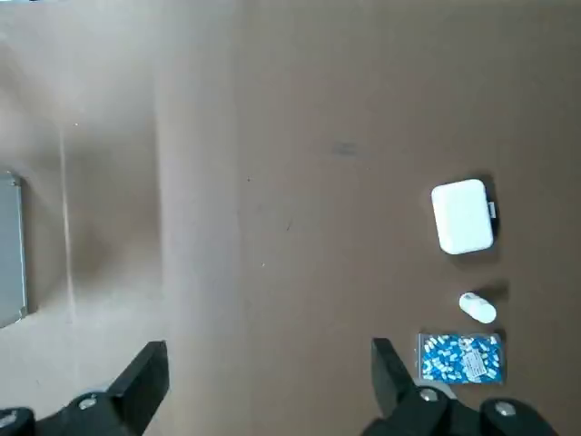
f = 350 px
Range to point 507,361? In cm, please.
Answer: 57.5 centimeters.
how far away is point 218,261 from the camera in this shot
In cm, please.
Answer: 58.2 centimeters.
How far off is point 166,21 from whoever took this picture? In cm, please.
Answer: 56.0 centimeters.
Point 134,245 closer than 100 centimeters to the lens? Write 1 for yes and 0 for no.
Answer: 1
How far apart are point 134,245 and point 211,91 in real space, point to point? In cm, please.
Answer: 28.4 centimeters.
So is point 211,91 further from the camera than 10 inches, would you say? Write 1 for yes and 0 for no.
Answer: 1
